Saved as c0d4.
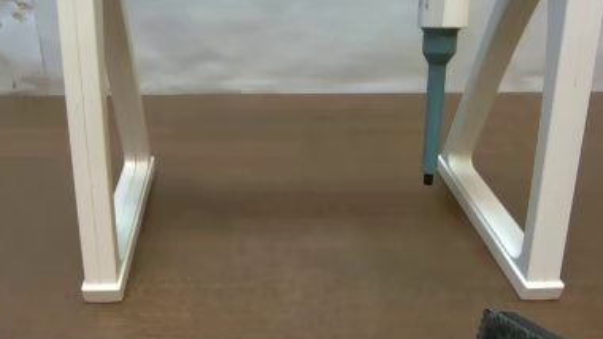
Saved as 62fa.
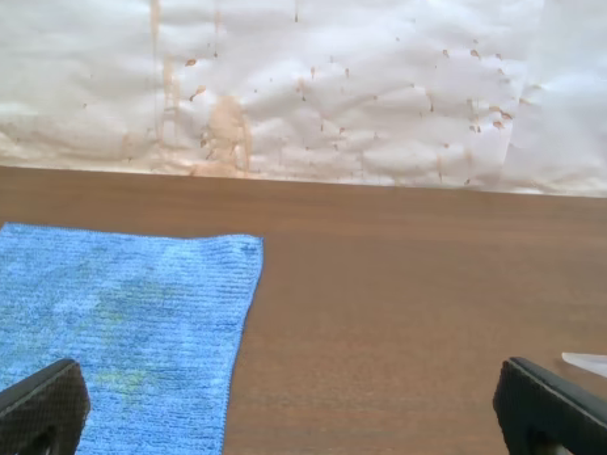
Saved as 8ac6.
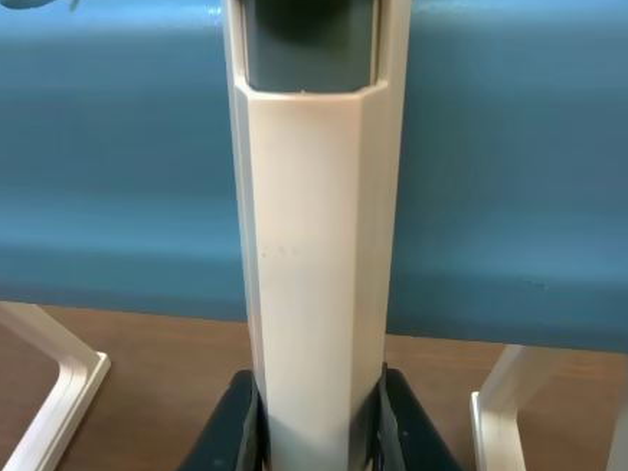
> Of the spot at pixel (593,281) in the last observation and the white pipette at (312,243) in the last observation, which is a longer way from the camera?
The spot at pixel (593,281) in the last observation.
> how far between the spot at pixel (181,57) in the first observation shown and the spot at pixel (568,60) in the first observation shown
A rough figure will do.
Approx. 0.42m.
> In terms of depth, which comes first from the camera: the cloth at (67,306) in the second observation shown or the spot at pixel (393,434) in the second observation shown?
The spot at pixel (393,434) in the second observation shown.
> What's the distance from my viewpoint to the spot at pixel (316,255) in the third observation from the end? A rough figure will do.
Approx. 0.39m.
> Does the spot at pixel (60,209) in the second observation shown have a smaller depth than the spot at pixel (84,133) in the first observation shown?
No.
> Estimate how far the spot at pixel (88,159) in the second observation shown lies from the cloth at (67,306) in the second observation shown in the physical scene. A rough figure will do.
Approx. 0.33m.
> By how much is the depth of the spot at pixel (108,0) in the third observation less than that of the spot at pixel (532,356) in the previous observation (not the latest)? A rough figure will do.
0.26m.
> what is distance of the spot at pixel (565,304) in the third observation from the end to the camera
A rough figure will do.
Approx. 0.36m.
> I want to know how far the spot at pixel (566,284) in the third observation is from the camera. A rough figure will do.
Approx. 0.10m.
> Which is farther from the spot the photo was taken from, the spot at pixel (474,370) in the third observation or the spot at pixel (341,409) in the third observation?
The spot at pixel (474,370) in the third observation.
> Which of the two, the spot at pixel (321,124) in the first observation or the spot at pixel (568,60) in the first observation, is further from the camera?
The spot at pixel (321,124) in the first observation.
